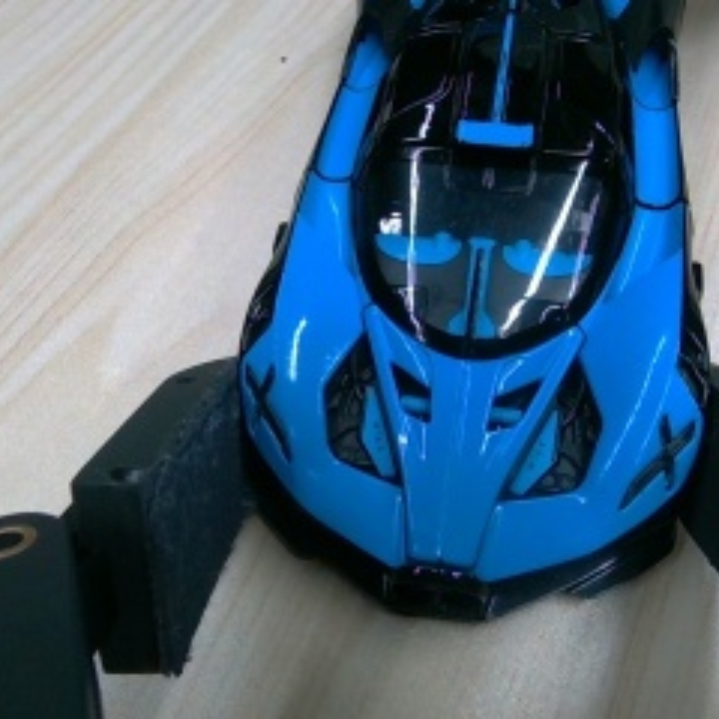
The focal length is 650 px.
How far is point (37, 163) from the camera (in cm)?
15.0
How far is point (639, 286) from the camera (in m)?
0.086
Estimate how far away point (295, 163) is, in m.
0.145
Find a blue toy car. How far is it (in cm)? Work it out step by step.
Location: (474, 366)
Edges: (250, 310), (696, 310)
Span in pixels = 696 − 250 = 446 px
Real span ≈ 6.0 cm
Depth = focal length × real span / span in pixels = 650 × 6.0 / 446 = 8.7 cm
